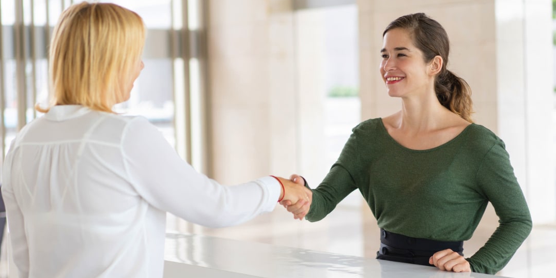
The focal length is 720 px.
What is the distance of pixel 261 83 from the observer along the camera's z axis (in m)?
11.4

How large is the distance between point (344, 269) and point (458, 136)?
2.67 ft

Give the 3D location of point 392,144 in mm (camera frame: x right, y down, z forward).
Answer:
(467, 24, 2918)

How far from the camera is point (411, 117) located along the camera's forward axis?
2967 mm

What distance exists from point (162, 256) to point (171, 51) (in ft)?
33.3

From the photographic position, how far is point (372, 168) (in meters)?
2.94

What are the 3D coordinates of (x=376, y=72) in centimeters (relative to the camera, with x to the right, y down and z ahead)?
(133, -90, 971)

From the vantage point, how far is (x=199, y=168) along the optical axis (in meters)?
12.3

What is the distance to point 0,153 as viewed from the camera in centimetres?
990

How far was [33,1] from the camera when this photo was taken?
1028 centimetres

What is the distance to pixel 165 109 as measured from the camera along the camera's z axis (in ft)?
39.4

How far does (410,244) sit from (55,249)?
1.45 metres

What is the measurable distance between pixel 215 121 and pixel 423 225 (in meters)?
9.63

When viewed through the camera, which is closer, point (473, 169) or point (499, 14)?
point (473, 169)

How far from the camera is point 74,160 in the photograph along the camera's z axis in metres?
1.72

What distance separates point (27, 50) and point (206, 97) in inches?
125

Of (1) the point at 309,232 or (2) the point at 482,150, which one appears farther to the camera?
(1) the point at 309,232

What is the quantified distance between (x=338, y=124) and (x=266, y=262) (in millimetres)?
9098

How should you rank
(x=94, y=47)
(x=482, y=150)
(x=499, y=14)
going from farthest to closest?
1. (x=499, y=14)
2. (x=482, y=150)
3. (x=94, y=47)

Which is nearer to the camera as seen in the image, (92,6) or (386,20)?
(92,6)

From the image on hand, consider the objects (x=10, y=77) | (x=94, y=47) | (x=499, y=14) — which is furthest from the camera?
(x=10, y=77)

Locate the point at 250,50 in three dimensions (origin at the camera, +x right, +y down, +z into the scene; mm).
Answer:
(-440, -1411, 11481)

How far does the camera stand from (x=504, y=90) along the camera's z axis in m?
8.63
